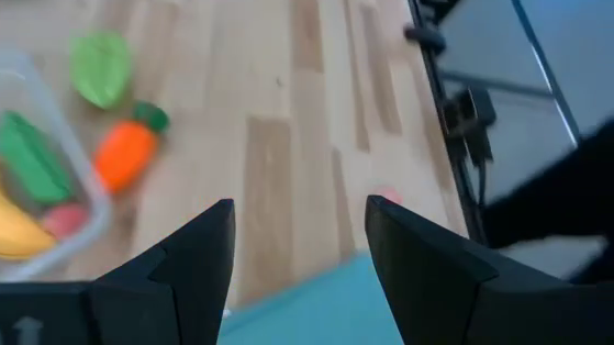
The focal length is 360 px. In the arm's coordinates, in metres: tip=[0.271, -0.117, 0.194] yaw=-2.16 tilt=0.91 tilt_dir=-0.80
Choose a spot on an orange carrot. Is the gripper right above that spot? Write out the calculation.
Orange carrot: at (126, 151)
Going straight down, the gripper lands at: (213, 303)
Gap right in the picture ~ -0.081 m
Gap up in the picture ~ 0.106 m
Picture right, in the arm's axes = (cos(yaw), sin(yaw)) = (cos(-2.16), sin(-2.16)) = (-0.556, -0.831)
Picture up, in the arm's axes = (-sin(yaw), cos(yaw)) = (0.831, -0.556)
Move = gap right * picture right + gap up * picture up = -0.081 * (-0.556, -0.831) + 0.106 * (0.831, -0.556) = (0.133, 0.008) m
Goal = tip + move = (0.271, -0.117) + (0.133, 0.008) = (0.404, -0.109) m
Length of the move = sqrt(0.133**2 + 0.008**2) = 0.133 m
Lined up (within 0.02 m)? 0.133 >= 0.02, so no
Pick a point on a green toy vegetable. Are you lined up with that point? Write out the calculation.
Green toy vegetable: at (19, 141)
Going straight down, the gripper lands at: (213, 303)
Gap right in the picture ~ -0.163 m
Gap up in the picture ~ 0.107 m
Picture right, in the arm's axes = (cos(yaw), sin(yaw)) = (cos(-2.16), sin(-2.16)) = (-0.556, -0.831)
Picture up, in the arm's axes = (-sin(yaw), cos(yaw)) = (0.831, -0.556)
Move = gap right * picture right + gap up * picture up = -0.163 * (-0.556, -0.831) + 0.107 * (0.831, -0.556) = (0.180, 0.076) m
Goal = tip + move = (0.271, -0.117) + (0.180, 0.076) = (0.451, -0.041) m
Length of the move = sqrt(0.180**2 + 0.076**2) = 0.195 m
Lined up (within 0.02 m)? 0.195 >= 0.02, so no
